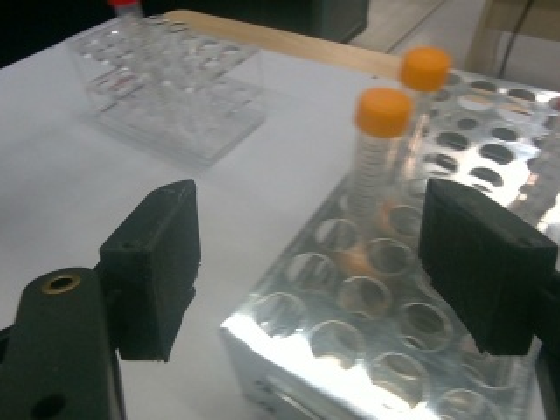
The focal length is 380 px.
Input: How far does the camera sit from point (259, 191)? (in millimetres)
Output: Estimated at 298 millimetres.
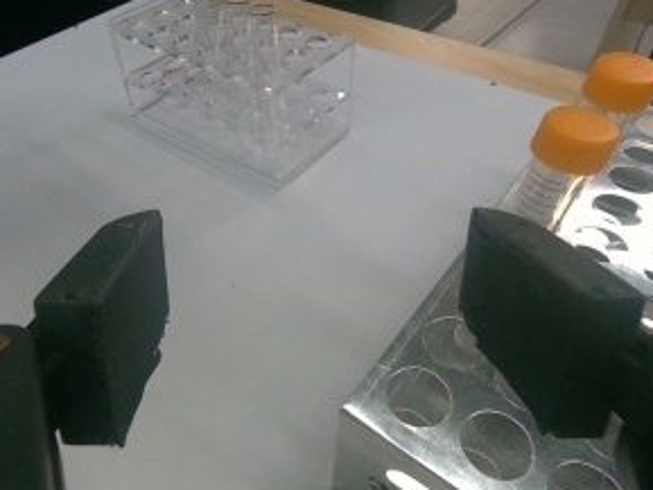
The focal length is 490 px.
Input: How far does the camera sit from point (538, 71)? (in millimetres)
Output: Estimated at 474 millimetres.
